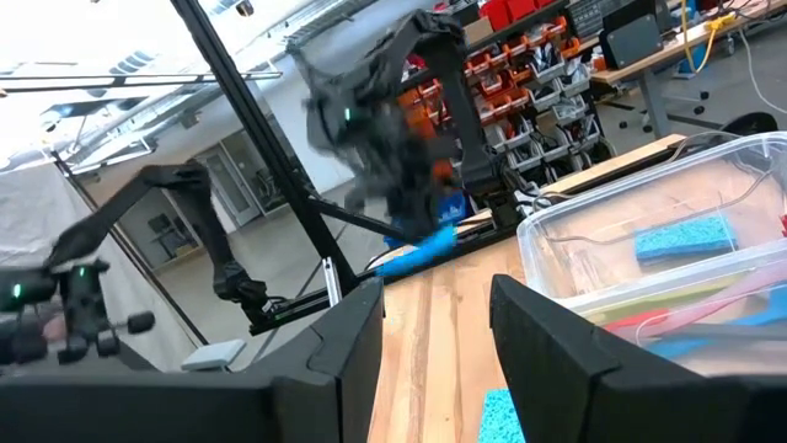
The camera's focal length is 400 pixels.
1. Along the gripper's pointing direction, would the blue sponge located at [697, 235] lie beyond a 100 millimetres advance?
Yes
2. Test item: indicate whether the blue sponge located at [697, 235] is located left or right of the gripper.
That's right.
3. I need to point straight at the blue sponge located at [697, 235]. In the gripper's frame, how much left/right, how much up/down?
Move the gripper 307 millimetres to the right and 102 millimetres down.
